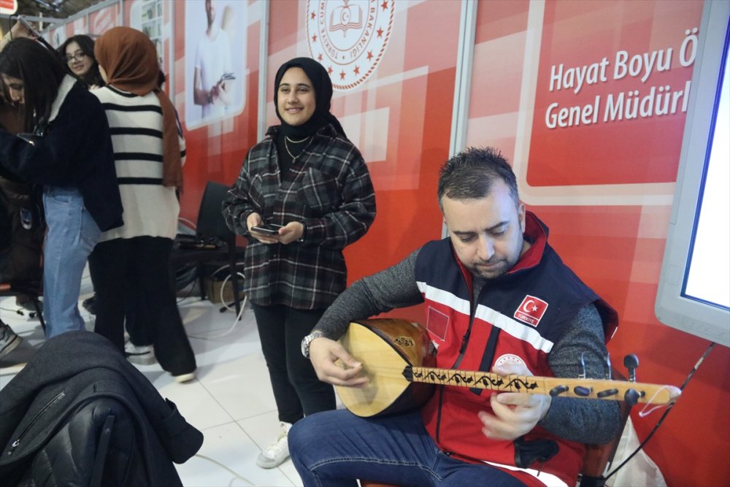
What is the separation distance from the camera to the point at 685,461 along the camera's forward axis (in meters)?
1.46

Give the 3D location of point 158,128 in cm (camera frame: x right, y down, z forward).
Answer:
(-95, -53, 222)

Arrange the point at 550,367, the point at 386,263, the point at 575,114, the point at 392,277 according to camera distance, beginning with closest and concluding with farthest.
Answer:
the point at 550,367
the point at 392,277
the point at 575,114
the point at 386,263

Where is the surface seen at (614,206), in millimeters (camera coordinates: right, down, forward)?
(802, -120, 1553)

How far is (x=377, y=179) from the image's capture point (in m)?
2.54

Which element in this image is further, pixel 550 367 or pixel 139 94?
pixel 139 94

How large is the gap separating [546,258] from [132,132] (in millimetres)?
1866

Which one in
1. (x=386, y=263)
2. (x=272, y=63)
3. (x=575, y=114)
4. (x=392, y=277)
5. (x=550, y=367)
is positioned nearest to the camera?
(x=550, y=367)

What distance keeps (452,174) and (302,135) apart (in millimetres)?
788

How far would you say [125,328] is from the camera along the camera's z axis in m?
2.92

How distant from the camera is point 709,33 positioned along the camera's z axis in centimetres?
99

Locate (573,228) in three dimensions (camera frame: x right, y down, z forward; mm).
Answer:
(726, -53, 1680)

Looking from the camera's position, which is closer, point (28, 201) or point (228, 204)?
point (228, 204)

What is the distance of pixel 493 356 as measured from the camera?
3.48ft

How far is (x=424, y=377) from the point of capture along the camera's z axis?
1.11 m

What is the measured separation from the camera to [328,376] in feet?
4.11

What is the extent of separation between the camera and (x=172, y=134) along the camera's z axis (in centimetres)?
225

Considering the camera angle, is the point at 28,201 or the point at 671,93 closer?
the point at 671,93

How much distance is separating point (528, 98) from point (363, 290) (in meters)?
0.99

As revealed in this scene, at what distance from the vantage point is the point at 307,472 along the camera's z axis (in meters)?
1.18

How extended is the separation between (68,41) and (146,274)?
165 cm

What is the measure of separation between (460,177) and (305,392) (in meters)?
1.06

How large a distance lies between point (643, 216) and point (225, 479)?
1.71 m
